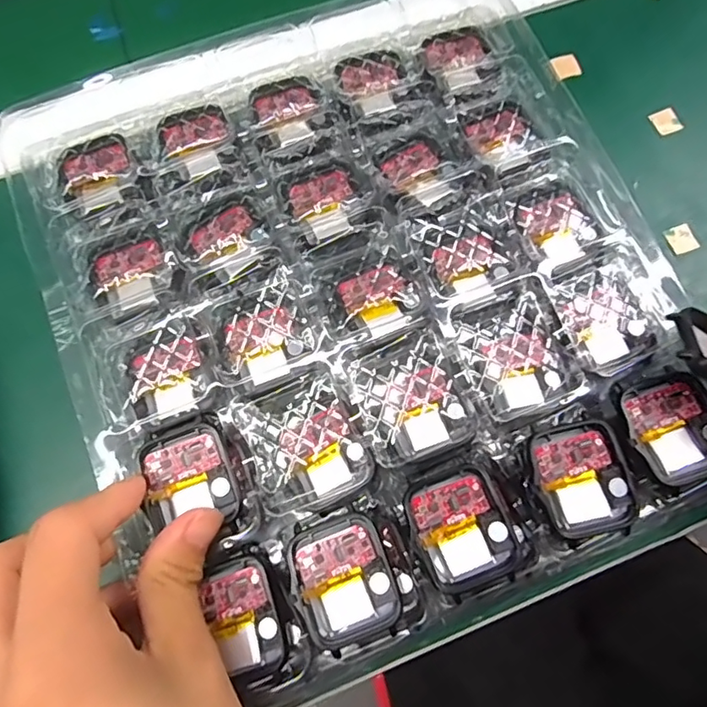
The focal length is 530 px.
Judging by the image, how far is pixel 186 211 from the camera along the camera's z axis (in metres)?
0.26

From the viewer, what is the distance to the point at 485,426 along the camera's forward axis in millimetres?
230

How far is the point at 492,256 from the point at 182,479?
6.53 inches

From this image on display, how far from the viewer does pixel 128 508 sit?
0.640 feet

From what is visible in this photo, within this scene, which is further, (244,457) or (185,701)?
(244,457)

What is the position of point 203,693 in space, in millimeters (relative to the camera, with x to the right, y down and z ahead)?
(-46, 104, 165)

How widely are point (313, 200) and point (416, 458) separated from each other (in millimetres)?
133

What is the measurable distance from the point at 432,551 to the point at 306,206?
0.545ft

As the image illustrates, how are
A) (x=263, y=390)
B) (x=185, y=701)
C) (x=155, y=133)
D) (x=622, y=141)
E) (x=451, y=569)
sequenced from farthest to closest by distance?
(x=622, y=141) > (x=155, y=133) > (x=263, y=390) > (x=451, y=569) > (x=185, y=701)

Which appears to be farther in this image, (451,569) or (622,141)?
(622,141)

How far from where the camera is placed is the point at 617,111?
0.30m

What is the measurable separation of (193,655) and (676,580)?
0.35 metres

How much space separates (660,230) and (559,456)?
0.505ft

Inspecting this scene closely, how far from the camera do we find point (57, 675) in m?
0.14

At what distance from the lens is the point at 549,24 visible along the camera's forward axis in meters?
0.31

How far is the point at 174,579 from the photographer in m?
0.19

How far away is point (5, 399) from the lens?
26.5cm

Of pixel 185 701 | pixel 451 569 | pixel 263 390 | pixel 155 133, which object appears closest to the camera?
pixel 185 701

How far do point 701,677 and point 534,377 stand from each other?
25.9 cm

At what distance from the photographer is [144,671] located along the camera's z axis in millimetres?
158

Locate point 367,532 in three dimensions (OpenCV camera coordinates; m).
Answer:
(0.005, 0.071, 0.212)

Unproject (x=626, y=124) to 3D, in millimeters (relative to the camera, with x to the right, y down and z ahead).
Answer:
(159, -134, 301)

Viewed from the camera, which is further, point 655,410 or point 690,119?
point 690,119
